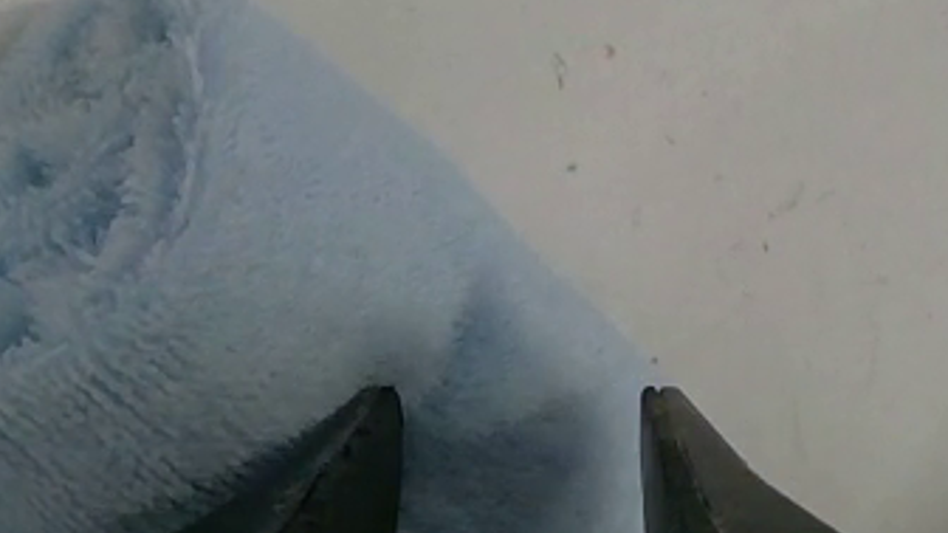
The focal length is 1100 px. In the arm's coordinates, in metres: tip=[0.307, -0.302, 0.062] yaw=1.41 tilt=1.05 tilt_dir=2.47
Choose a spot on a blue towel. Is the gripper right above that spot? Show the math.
Blue towel: at (128, 263)
Going straight down, the gripper lands at: (480, 397)
Gap right in the picture ≈ -0.047 m
Gap up in the picture ≈ 0.019 m
Picture right, in the arm's axes = (cos(yaw), sin(yaw)) = (cos(1.41), sin(1.41)) = (0.160, 0.987)
Picture up, in the arm's axes = (-sin(yaw), cos(yaw)) = (-0.987, 0.160)
Move = gap right × picture right + gap up × picture up = -0.047 × (0.160, 0.987) + 0.019 × (-0.987, 0.160) = (-0.026, -0.043) m
Goal = tip + move = (0.307, -0.302) + (-0.026, -0.043) = (0.281, -0.345) m
Length of the move = √((-0.026)² + (-0.043)²) = 0.050 m
Lined up (within 0.02 m)? 0.050 ≥ 0.02, so no
